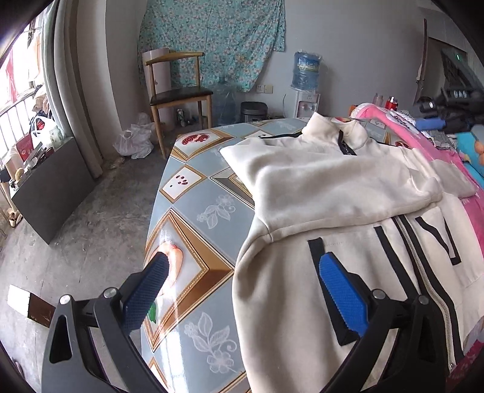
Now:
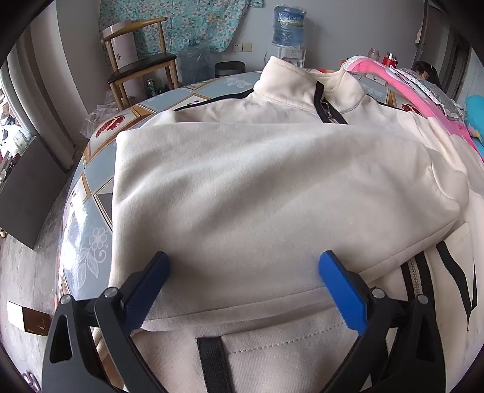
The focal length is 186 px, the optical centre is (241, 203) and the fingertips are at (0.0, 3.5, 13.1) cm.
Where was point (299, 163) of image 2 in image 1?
[336, 171]
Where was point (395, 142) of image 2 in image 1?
[387, 165]
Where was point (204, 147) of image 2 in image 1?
[288, 159]
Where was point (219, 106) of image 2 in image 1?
[284, 140]
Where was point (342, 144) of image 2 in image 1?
[356, 164]
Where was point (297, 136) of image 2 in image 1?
[333, 159]
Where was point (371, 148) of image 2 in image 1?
[372, 167]
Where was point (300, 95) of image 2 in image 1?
[330, 138]
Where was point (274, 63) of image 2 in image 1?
[316, 116]
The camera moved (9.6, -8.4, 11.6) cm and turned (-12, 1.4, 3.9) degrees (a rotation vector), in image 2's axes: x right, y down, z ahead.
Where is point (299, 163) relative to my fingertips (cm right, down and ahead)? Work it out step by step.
Match in image 1: (336, 171)
Lens distortion: too large to triangulate
Depth ≈ 14.0 cm
Right of the camera ≈ 4.6 cm
Down from the camera ≈ -3.1 cm
Offset = (right, down, depth) - fingertips = (4.6, -3.1, 14.0) - (0.0, 3.5, 13.1) = (4.6, -6.6, 0.9) cm
Between the fingers? no
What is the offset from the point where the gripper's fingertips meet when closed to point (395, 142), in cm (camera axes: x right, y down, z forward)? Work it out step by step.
Match in image 1: (387, 165)
Lens distortion: too large to triangulate
Depth ≈ 16.1 cm
Right of the camera ≈ 18.9 cm
Down from the camera ≈ -7.4 cm
Offset = (right, down, depth) - fingertips = (18.9, -7.4, 16.1) - (0.0, 3.5, 13.1) = (18.9, -10.9, 3.0) cm
Between the fingers? no
